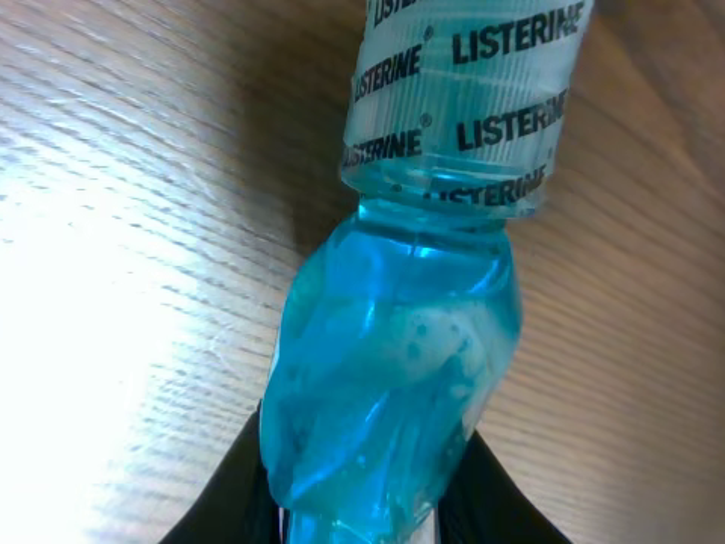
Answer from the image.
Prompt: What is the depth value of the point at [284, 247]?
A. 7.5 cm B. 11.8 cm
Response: B. 11.8 cm

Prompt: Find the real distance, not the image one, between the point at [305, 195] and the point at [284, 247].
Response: 1.4 cm

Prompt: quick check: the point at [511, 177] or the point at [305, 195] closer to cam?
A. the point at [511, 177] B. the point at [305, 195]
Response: A. the point at [511, 177]

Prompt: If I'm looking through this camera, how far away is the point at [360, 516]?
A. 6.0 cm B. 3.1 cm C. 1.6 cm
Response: A. 6.0 cm

